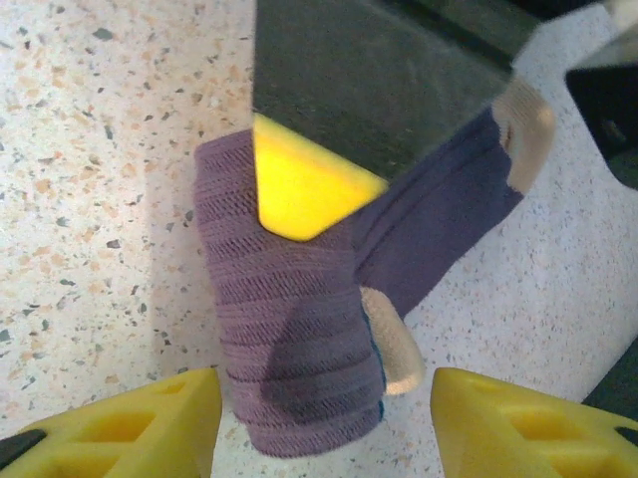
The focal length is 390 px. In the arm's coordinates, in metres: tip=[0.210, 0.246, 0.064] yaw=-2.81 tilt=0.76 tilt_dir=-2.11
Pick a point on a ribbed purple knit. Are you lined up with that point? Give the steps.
Ribbed purple knit: pixel (306, 373)
Where the gripper would land, going straight down: (295, 372)
Offset right in the picture ≈ 0.003 m
Offset up in the picture ≈ -0.001 m
Picture right, in the arm's axes = (cos(yaw), sin(yaw)) = (cos(-2.81), sin(-2.81)) = (-0.946, -0.326)
Picture up, in the arm's axes = (-sin(yaw), cos(yaw)) = (0.326, -0.946)
Move = offset right · picture right + offset up · picture up = 0.003 · (-0.946, -0.326) + (-0.001) · (0.326, -0.946) = (-0.003, 0.000) m
Target = tip + move = (0.210, 0.246) + (-0.003, 0.000) = (0.207, 0.246) m
Distance to move = √((-0.003)² + 0.000²) = 0.003 m
Lined up (within 0.02 m)? 0.003 < 0.02, so yes
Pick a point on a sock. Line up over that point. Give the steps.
Sock: pixel (442, 206)
Where the gripper would land, going straight down: (295, 372)
Offset right in the picture ≈ 0.098 m
Offset up in the picture ≈ 0.051 m
Picture right, in the arm's axes = (cos(yaw), sin(yaw)) = (cos(-2.81), sin(-2.81)) = (-0.946, -0.326)
Picture up, in the arm's axes = (-sin(yaw), cos(yaw)) = (0.326, -0.946)
Move = offset right · picture right + offset up · picture up = 0.098 · (-0.946, -0.326) + 0.051 · (0.326, -0.946) = (-0.076, -0.080) m
Target = tip + move = (0.210, 0.246) + (-0.076, -0.080) = (0.134, 0.166) m
Distance to move = √((-0.076)² + (-0.080)²) = 0.110 m
Lined up to begin with (within 0.02 m)? 0.110 ≥ 0.02, so no
